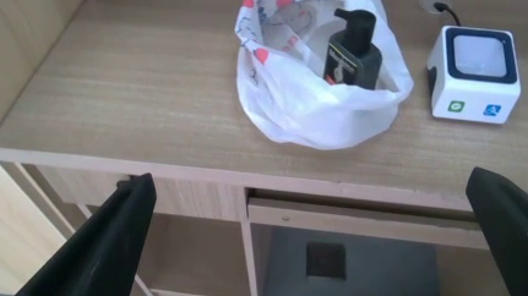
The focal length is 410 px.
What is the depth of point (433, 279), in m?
1.151
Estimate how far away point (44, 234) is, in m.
0.693
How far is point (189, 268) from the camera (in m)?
1.023
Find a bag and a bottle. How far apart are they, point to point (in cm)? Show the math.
Bag: at (309, 113), depth ≈ 43.4 cm
Bottle: at (354, 59), depth ≈ 44.9 cm
Difference in the image plane ≈ 8.1 cm
Depth difference = 44.9 − 43.4 = 1.5 cm
Straight-line distance = √(difference in the image plane² + depth difference²) = √(8.1² + 1.5²) = 8.2 cm
